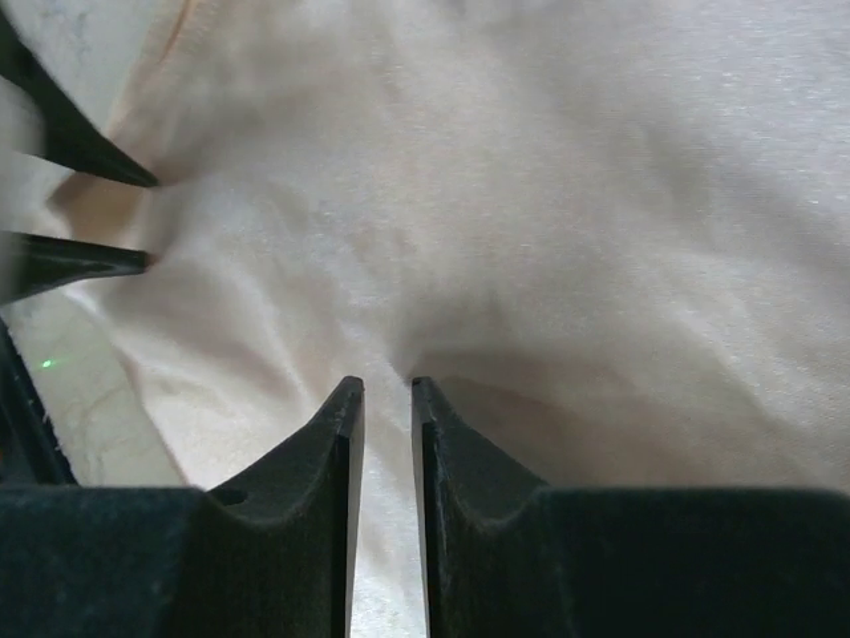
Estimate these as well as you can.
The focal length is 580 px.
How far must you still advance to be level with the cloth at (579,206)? 0.017 m
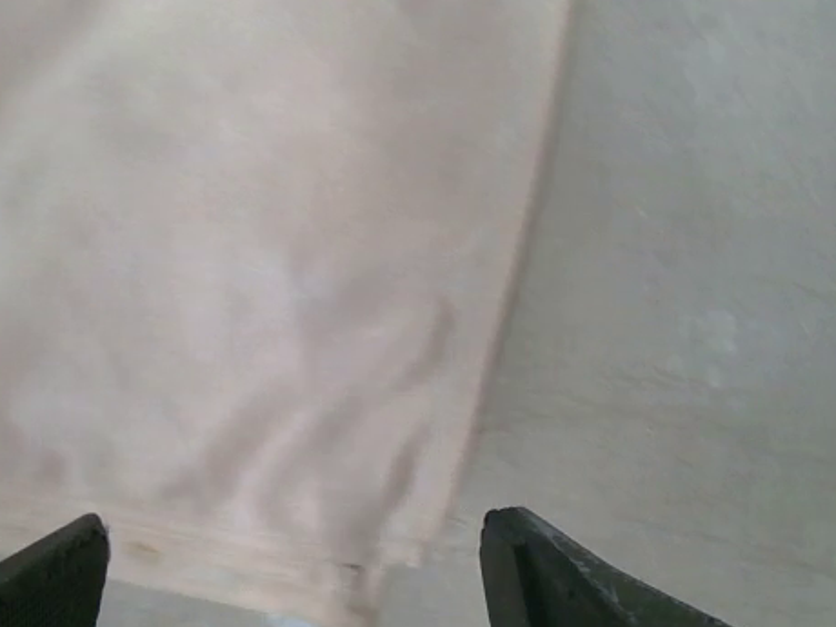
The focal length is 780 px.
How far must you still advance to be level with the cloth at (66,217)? 0.108 m
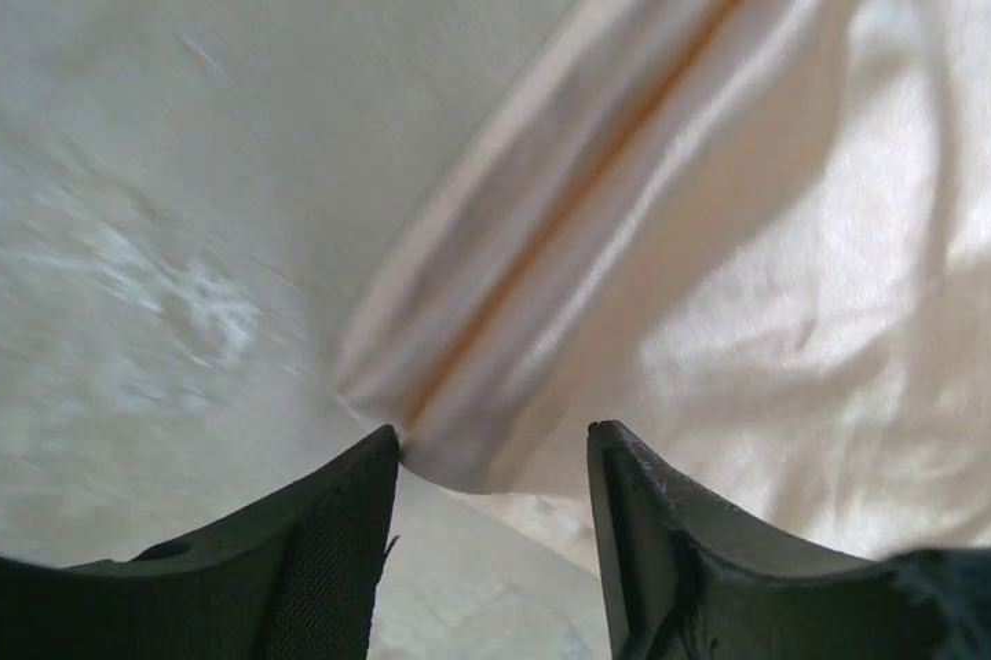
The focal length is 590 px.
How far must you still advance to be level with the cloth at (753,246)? 0.056 m
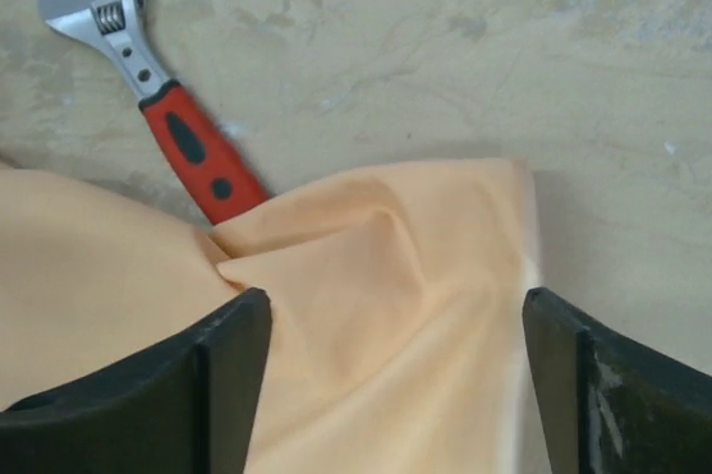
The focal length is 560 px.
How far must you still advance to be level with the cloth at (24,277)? 0.109 m
